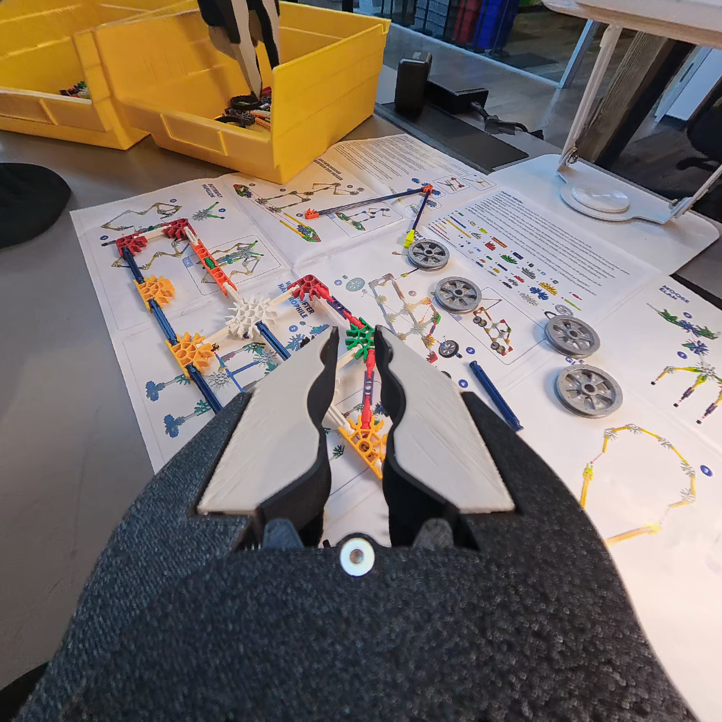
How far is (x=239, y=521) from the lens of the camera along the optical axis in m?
0.060

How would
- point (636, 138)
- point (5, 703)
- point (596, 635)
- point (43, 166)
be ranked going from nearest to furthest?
point (596, 635)
point (5, 703)
point (43, 166)
point (636, 138)

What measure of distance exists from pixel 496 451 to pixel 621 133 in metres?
2.179

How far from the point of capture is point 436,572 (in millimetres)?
50

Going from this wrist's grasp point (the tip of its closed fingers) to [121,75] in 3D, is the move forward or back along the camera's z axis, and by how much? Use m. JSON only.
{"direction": "forward", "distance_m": 0.176}

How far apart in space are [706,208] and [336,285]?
6.823 ft

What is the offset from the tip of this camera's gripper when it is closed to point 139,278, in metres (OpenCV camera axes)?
(-0.179, -0.052, 0.091)

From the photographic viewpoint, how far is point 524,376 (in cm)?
21.8

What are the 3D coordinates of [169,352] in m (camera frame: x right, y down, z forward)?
(-0.135, -0.006, 0.214)

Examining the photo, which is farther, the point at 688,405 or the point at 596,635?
the point at 688,405

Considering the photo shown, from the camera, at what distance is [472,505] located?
64 mm

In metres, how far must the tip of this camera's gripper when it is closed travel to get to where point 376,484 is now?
0.086

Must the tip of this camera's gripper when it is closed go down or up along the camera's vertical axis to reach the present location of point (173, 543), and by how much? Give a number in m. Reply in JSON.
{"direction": "down", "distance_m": 0.049}

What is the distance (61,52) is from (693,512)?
869mm

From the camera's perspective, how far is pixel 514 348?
0.232 meters

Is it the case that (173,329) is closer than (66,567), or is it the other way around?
(66,567)

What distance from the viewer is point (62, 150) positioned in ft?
1.201

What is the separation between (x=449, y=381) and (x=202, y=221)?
0.310m

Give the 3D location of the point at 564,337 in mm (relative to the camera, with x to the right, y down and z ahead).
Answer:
(157, -18, 233)

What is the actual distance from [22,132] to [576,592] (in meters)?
0.656

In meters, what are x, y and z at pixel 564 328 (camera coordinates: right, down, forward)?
(0.158, -0.025, 0.236)

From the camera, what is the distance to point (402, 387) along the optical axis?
97 mm

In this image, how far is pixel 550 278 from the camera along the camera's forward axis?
0.924ft

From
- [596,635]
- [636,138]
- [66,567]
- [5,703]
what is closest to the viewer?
[596,635]

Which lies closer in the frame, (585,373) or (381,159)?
(585,373)

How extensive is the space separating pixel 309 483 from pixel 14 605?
6.96 inches

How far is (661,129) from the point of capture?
246.3 cm
